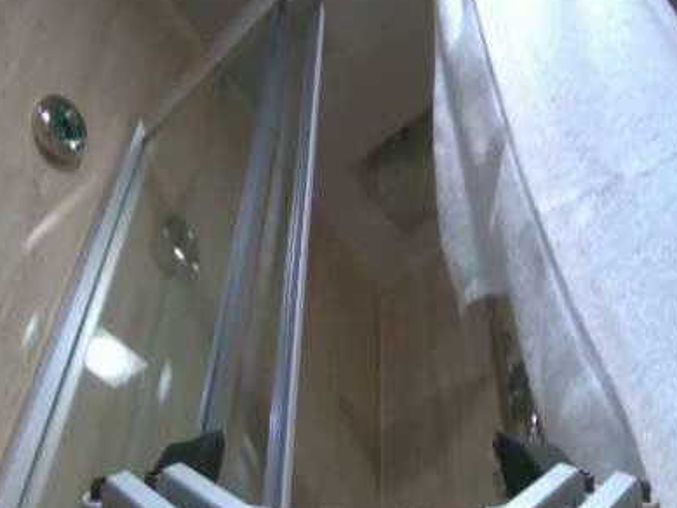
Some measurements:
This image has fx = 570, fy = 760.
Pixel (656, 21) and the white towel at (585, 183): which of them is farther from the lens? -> pixel (656, 21)
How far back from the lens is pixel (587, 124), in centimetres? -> 52.3
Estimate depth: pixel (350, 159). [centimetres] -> 144.3
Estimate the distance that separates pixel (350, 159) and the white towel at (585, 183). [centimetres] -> 98.7
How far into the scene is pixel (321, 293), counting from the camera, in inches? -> 58.5
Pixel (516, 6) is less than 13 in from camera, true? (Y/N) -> N
